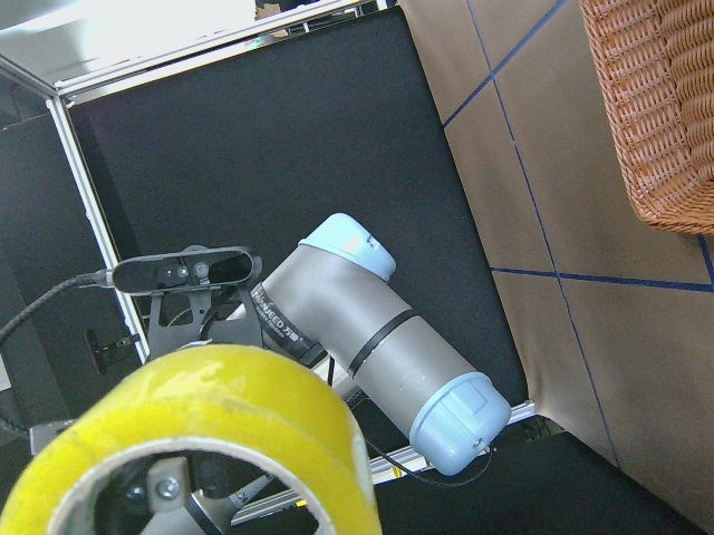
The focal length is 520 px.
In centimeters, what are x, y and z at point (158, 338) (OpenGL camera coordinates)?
(-12.5, -4.5, -32.3)

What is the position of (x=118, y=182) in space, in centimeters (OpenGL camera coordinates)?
(-62.4, 21.8, -134.3)

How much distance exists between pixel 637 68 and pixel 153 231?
1.171 m

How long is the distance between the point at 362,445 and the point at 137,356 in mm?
1216

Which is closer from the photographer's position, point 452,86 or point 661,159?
point 661,159

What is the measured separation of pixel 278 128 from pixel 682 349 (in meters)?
1.049

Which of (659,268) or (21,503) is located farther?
(659,268)

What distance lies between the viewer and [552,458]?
1.103m

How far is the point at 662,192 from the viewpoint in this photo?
546 millimetres

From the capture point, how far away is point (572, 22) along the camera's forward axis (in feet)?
2.209

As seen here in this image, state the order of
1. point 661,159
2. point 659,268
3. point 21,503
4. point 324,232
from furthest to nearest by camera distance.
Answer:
point 659,268 > point 661,159 > point 324,232 > point 21,503

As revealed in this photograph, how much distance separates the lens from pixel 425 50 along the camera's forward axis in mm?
1282

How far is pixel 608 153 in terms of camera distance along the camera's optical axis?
69.2cm

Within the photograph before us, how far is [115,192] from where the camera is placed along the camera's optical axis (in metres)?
1.344

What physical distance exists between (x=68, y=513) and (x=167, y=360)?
64mm

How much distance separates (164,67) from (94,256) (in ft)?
1.691

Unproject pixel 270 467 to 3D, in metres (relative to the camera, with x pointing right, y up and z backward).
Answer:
(-0.032, -0.073, -0.186)

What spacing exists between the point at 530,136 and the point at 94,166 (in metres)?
1.079

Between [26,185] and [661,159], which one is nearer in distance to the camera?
[661,159]

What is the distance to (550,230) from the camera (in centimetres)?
94.7

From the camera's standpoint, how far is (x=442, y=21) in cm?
111.1

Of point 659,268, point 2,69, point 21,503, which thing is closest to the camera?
point 21,503

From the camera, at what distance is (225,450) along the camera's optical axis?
18.6 cm
